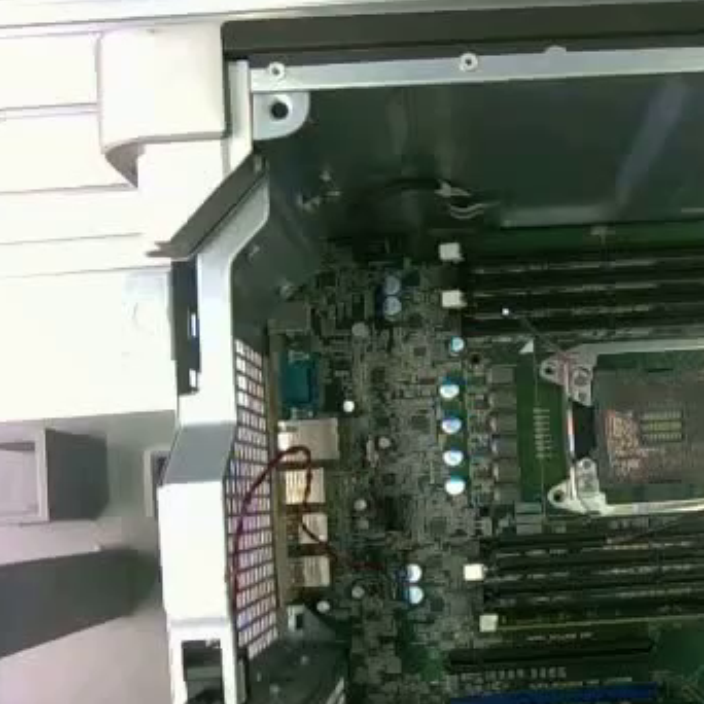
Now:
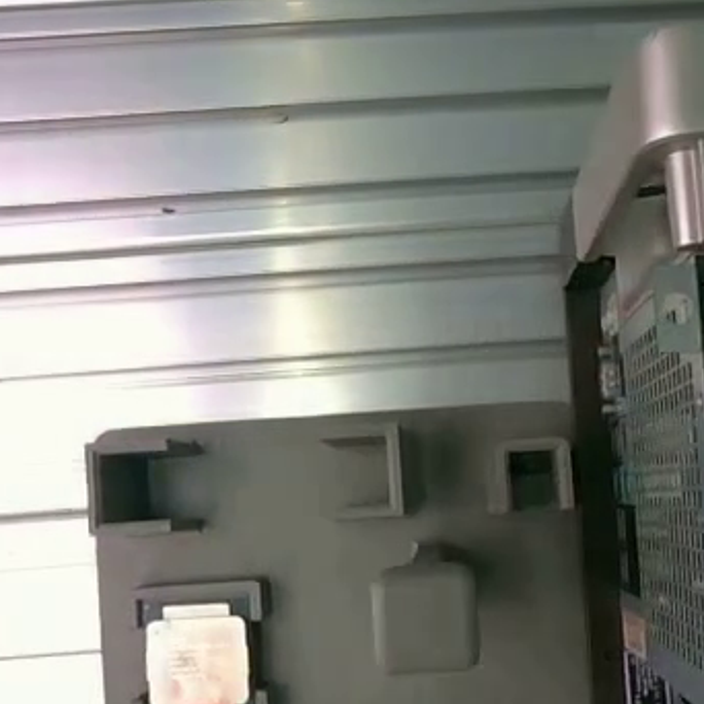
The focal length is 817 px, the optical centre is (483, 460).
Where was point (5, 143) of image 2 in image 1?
out of view
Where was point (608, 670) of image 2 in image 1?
hidden
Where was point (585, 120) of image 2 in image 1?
hidden
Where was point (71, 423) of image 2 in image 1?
out of view
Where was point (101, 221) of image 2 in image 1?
out of view
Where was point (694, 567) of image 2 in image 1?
hidden
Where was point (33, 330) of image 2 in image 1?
out of view
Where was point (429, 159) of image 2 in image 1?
hidden
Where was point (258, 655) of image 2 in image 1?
out of view
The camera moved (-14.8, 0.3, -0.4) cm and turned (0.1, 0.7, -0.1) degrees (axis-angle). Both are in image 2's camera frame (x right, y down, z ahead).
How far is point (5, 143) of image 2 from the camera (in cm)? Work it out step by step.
Same point in image 1: out of view, so can't triangulate
Depth ≈ 37.5 cm
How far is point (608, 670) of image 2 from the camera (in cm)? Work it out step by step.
Same point in image 1: hidden, so can't triangulate
Depth ≈ 35.9 cm
